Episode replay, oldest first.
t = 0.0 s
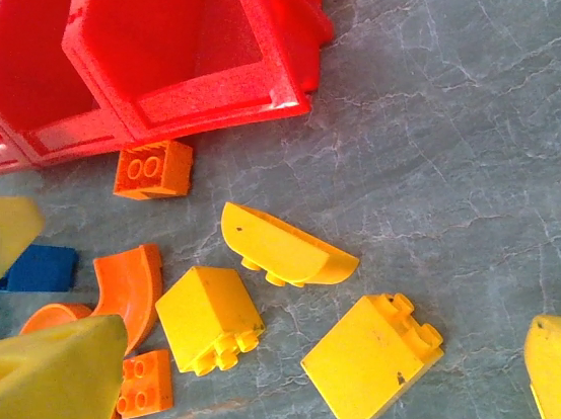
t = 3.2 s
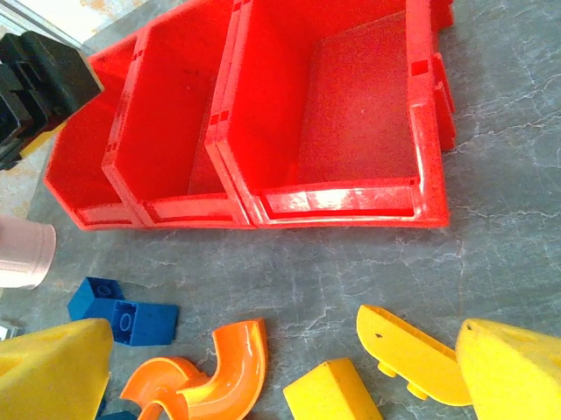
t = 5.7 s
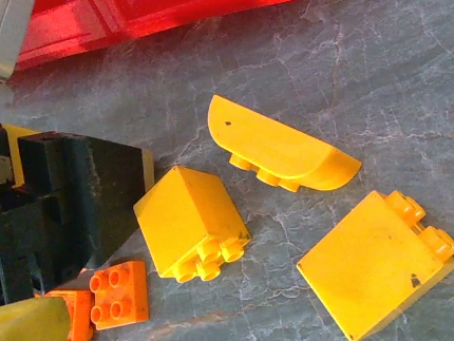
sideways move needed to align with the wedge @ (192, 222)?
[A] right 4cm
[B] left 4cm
B
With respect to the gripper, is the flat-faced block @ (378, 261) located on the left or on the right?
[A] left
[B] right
B
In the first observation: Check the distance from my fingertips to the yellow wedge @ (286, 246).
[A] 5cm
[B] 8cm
B
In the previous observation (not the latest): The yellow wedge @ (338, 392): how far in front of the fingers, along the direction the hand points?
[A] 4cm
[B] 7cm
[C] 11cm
A
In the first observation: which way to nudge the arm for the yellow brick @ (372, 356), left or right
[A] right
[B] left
A
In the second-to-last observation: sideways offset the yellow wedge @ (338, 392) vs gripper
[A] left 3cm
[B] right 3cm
B
